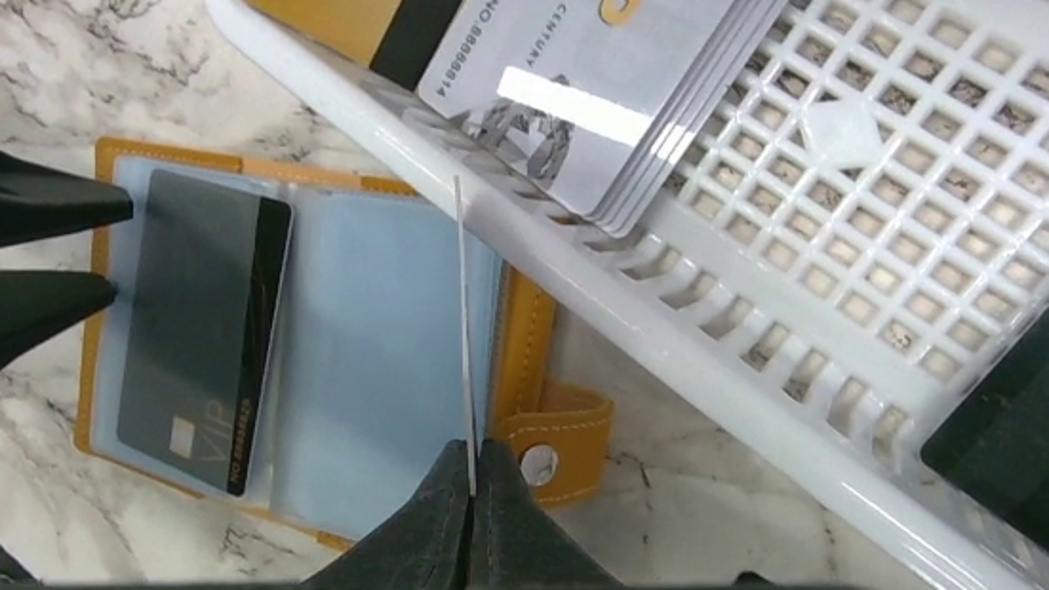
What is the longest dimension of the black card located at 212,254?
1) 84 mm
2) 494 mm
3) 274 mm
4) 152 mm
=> 1)
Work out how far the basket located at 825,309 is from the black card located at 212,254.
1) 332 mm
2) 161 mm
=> 2)
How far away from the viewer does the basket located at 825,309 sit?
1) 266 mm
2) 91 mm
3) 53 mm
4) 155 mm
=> 4)
